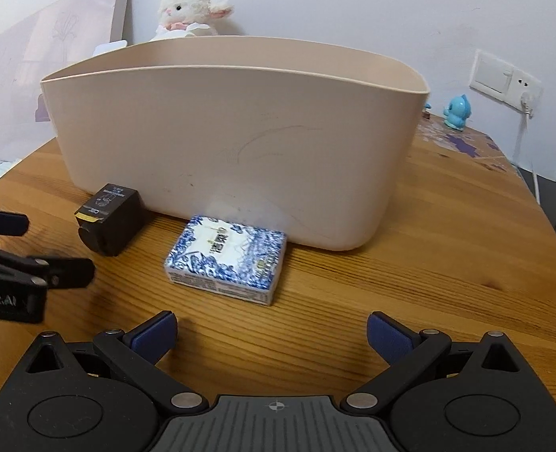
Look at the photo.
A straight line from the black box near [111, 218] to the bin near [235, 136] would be 10.1 centimetres long.
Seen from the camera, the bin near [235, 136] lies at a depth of 14.8 centimetres.
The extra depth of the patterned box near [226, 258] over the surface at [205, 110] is 2.6 centimetres.
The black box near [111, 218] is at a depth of 17.6 centimetres.
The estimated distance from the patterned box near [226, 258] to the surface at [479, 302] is 18.2 centimetres.
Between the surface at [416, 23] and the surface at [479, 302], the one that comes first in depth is the surface at [479, 302].
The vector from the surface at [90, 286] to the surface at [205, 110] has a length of 13.4 centimetres.
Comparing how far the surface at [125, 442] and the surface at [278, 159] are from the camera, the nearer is the surface at [125, 442].
